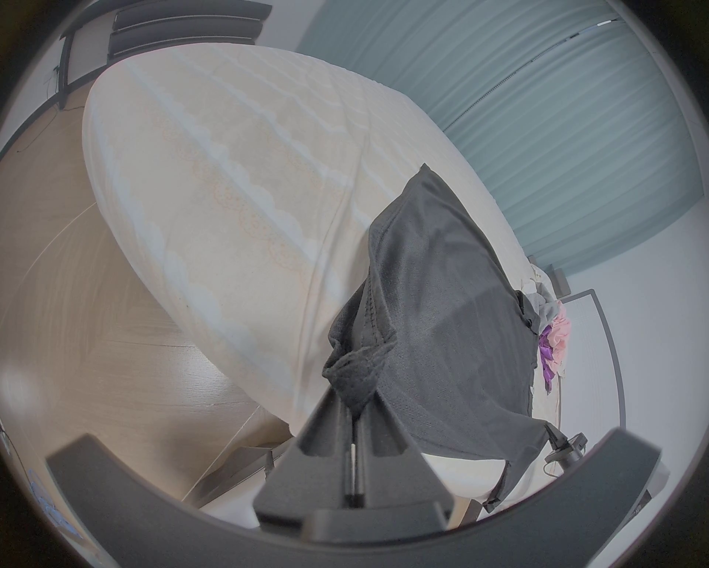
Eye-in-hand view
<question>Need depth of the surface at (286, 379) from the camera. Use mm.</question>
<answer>~104 mm</answer>
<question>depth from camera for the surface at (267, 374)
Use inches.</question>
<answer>~4.0 in</answer>
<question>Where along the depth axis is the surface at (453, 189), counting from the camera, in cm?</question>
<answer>~41.4 cm</answer>
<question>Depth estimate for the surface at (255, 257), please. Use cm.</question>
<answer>~11.1 cm</answer>
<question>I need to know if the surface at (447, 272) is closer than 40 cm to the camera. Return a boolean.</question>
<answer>true</answer>
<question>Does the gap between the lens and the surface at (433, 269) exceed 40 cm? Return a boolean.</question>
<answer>false</answer>
